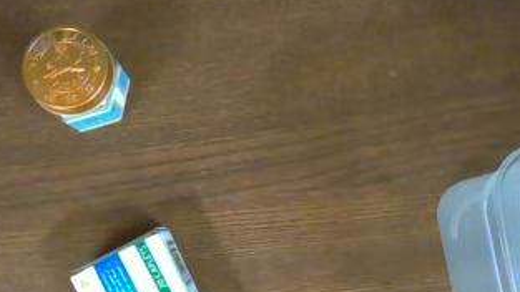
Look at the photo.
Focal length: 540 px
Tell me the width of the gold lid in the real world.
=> 3.9 cm
